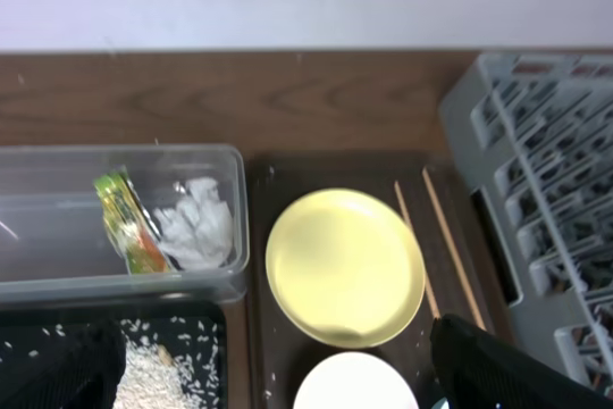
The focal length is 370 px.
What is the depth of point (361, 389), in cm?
36.2
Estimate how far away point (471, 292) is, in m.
0.434
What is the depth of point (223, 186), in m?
0.414
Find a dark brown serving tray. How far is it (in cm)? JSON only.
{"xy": [286, 176], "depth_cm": 47.7}
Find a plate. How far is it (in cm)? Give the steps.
Location: (344, 261)
Endpoints: (286, 209), (404, 327)
Apparent span = √((404 - 286)² + (327 - 209)²) = 167 px
True span ≈ 18.6 cm
Distance = focal length · true span / apparent span = 370 · 18.6 / 167 = 41.2 cm
